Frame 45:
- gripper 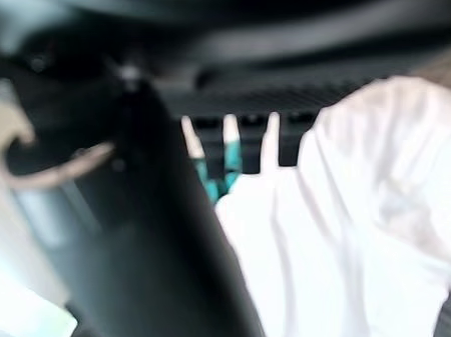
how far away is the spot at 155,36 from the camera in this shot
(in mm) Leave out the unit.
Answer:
49
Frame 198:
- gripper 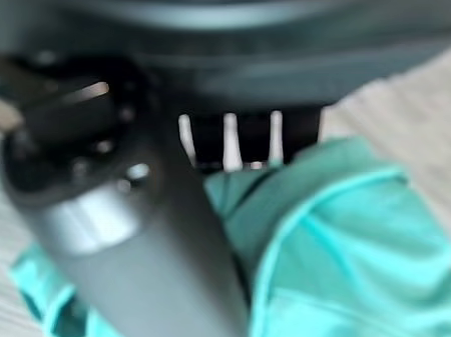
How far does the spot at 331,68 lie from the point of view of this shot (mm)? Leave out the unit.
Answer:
61
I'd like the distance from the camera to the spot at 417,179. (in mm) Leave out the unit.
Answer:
742
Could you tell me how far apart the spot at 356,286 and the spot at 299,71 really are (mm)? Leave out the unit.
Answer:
66
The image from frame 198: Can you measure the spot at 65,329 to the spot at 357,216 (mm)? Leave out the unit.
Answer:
103
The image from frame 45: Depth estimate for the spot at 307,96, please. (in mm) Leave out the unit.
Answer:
79
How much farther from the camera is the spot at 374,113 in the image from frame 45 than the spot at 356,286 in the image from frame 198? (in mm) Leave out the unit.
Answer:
272
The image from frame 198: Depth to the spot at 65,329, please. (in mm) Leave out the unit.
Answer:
106
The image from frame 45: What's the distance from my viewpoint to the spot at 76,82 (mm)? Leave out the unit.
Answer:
52
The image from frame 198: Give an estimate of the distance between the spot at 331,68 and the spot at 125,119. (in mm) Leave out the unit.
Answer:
42
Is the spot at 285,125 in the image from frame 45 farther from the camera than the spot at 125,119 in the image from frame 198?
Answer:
Yes.
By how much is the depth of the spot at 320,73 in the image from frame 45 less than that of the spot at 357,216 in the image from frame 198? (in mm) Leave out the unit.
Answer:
33
